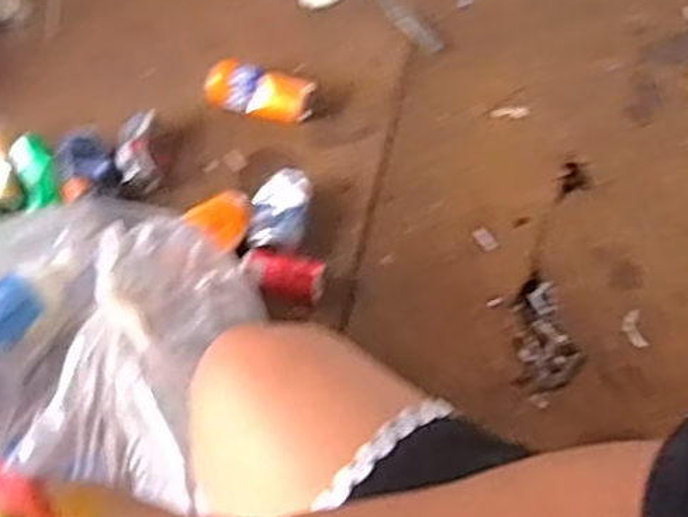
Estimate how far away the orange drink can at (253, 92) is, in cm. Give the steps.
Edges: (204, 80), (314, 108)
Actual span ≈ 16.5 cm
Span in pixels = √((314 − 204)² + (108 − 80)²) = 114 px
Focal length ≈ 830 px
Depth = focal length × actual span ÷ span in pixels = 830 × 16.5 ÷ 114 = 120.1 cm
